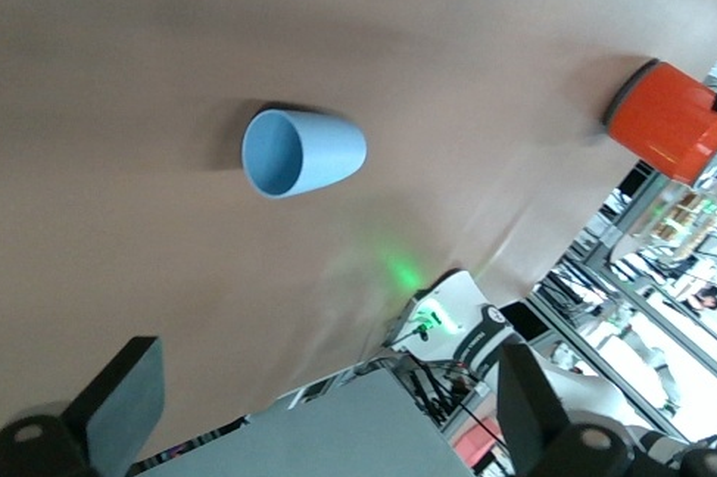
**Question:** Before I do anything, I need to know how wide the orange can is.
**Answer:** 20.2 cm

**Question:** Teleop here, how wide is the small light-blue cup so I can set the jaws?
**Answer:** 7.3 cm

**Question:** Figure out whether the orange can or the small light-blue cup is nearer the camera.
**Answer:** the small light-blue cup

